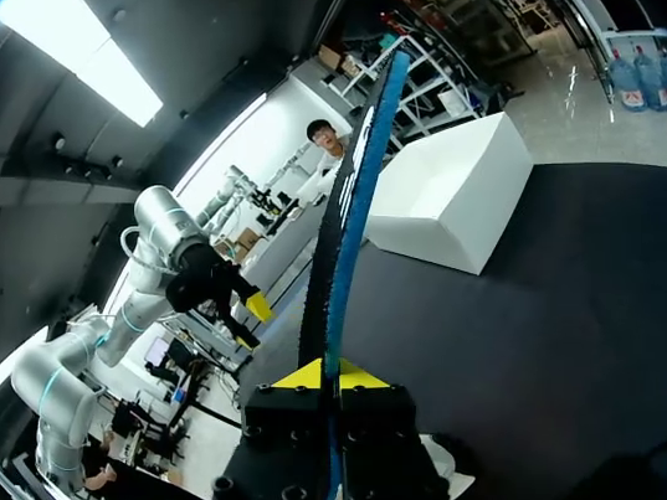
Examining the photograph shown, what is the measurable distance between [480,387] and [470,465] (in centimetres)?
10.5

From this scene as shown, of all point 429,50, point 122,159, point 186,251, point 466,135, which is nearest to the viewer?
point 186,251

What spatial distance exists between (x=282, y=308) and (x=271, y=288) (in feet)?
0.842

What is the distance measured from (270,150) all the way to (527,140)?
3978mm

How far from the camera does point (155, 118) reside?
2902 mm

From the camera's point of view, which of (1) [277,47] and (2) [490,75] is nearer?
(2) [490,75]

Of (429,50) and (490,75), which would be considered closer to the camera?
(429,50)

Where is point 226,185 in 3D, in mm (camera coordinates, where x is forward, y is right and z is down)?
(1435, -634, -391)

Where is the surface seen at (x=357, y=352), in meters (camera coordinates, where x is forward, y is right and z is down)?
(0.501, 0.049, 0.209)

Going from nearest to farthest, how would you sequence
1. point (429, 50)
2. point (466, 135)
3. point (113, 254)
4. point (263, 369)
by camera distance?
point (466, 135) → point (263, 369) → point (429, 50) → point (113, 254)

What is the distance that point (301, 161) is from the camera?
4205 mm

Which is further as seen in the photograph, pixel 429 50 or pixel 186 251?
pixel 429 50

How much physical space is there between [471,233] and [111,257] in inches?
220.78

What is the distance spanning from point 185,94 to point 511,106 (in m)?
4.631

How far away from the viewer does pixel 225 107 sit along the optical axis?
3.929 m

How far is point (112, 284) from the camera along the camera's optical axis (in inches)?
148.05

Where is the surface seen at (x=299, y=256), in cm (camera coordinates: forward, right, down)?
(136.3, -17.6, 3.2)

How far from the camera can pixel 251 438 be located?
6.1 centimetres

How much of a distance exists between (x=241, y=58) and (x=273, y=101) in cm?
109.3

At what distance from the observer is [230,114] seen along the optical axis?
399.3 cm

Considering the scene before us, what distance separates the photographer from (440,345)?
0.362 meters

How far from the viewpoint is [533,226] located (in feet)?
1.148

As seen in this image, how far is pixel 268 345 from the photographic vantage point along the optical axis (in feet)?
2.894
